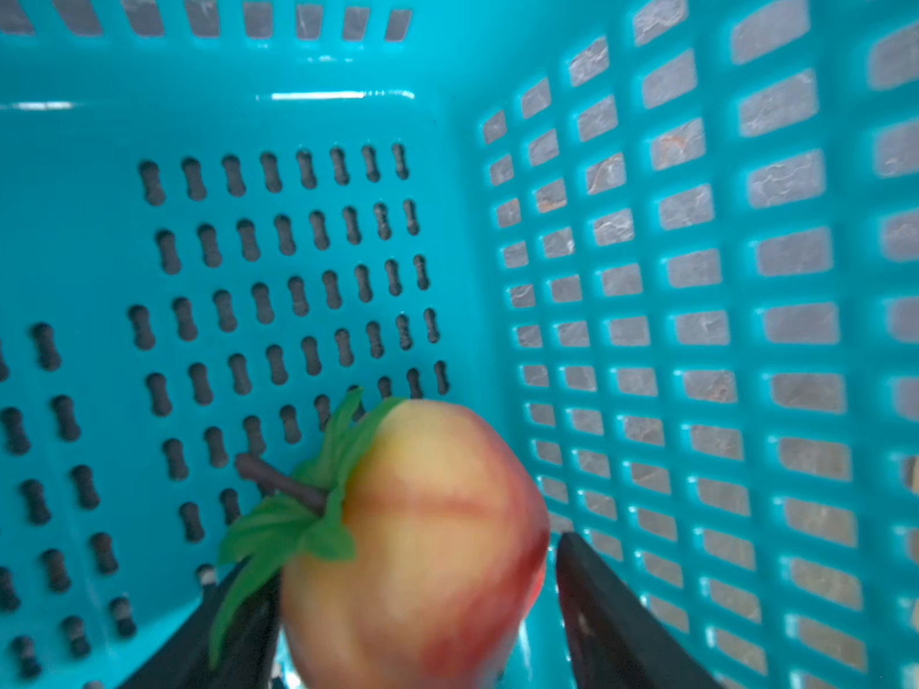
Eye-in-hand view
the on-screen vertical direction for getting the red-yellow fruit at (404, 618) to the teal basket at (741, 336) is up
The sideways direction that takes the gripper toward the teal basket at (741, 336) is right.
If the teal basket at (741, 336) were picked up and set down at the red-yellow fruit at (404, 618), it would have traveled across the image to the left.
